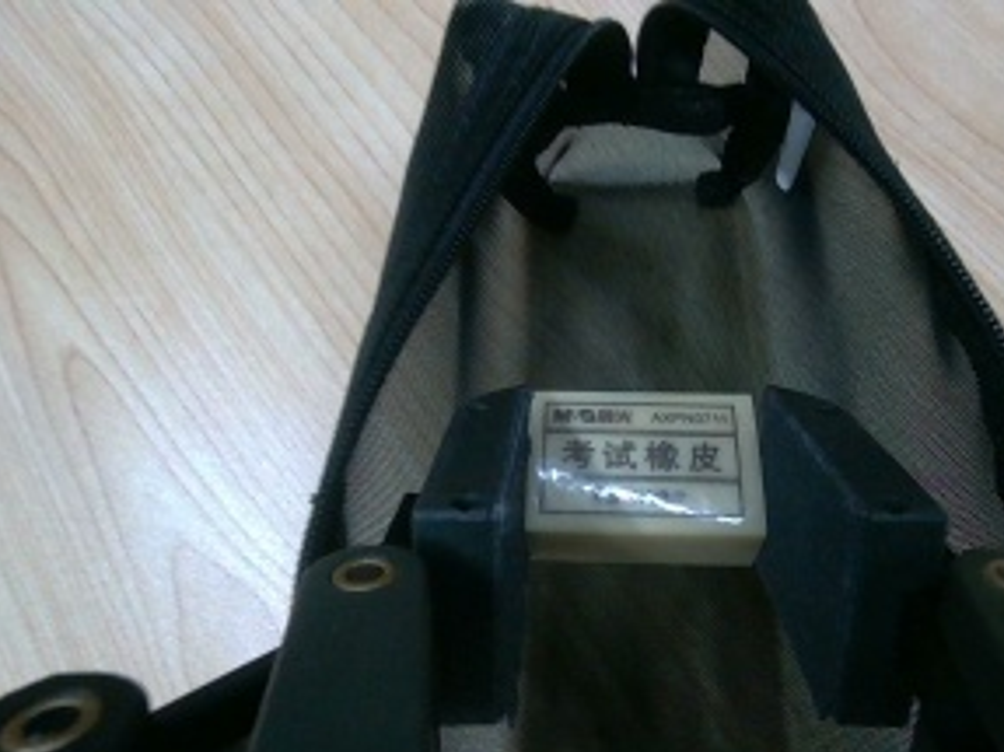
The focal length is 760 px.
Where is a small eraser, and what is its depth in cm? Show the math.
Pixel: (645, 459)
Edge pixels: (645, 393), (645, 561)
Span in pixels = 561 - 393 = 168 px
Real span ≈ 2.2 cm
Depth = focal length * real span / span in pixels = 760 * 2.2 / 168 = 10.0 cm
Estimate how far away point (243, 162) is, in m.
0.199
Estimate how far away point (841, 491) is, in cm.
7.5
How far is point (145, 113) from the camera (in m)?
0.206
